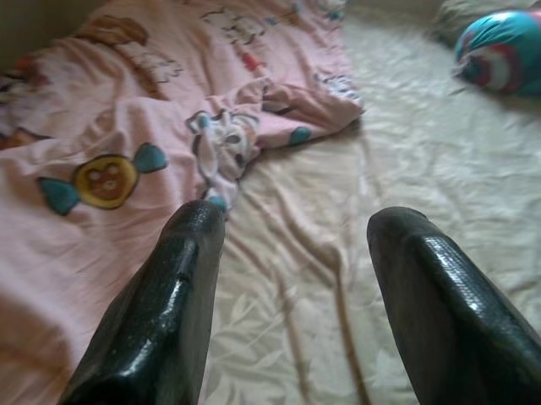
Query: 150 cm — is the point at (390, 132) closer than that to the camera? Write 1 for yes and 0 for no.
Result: 1
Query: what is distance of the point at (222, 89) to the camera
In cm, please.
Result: Somewhere near 65.9 cm.
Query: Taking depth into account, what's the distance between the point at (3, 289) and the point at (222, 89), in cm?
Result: It comes to 49.0 cm.
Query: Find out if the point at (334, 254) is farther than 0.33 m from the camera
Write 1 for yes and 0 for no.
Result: 1
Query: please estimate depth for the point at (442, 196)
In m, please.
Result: The depth is 0.592 m.
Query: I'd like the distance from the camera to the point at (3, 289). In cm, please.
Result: Around 29.5 cm.
